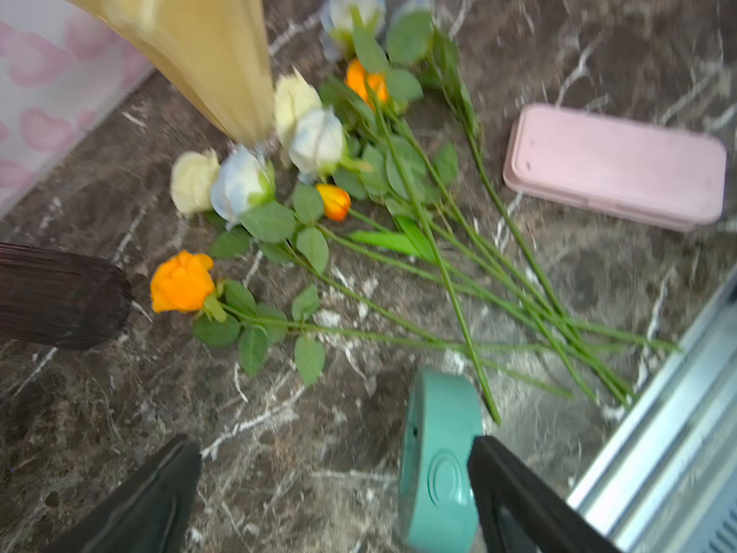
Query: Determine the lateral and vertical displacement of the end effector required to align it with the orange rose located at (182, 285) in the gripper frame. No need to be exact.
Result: It's 0.16 meters to the left and 0.07 meters down in the gripper's frame.
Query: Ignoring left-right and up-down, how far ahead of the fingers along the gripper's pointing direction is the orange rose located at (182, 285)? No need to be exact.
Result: Roughly 0.23 meters.
